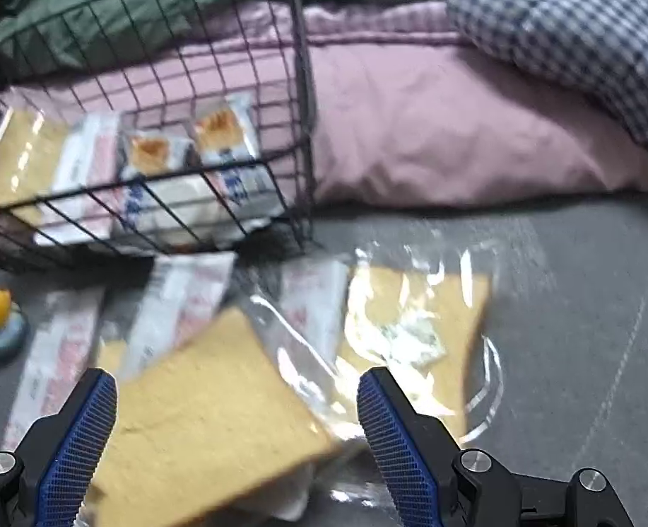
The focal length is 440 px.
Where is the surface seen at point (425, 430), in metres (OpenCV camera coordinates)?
(0.024, 0.036, 0.090)

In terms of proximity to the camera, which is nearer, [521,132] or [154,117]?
[521,132]

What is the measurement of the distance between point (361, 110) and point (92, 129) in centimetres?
21.4

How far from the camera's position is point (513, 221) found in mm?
289

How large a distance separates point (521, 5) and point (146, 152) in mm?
319

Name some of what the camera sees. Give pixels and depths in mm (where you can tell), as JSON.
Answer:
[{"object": "bagged bread slice", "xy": [205, 419], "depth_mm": 177}, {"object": "wire basket", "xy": [304, 65]}]

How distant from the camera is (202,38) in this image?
48.0cm

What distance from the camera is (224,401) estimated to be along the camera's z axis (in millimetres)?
182

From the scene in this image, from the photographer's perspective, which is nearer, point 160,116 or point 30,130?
point 30,130

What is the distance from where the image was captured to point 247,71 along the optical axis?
418 millimetres

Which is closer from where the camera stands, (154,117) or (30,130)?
(30,130)

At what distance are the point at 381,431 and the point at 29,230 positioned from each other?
0.302 m

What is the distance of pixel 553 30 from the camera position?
10.37 inches

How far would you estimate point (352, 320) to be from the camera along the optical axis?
23.3 cm

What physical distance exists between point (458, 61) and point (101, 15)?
0.466 meters

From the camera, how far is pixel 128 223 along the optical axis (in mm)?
263

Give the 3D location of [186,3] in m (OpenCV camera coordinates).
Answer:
(-0.158, -0.330, 0.461)

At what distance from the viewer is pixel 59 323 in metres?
0.259
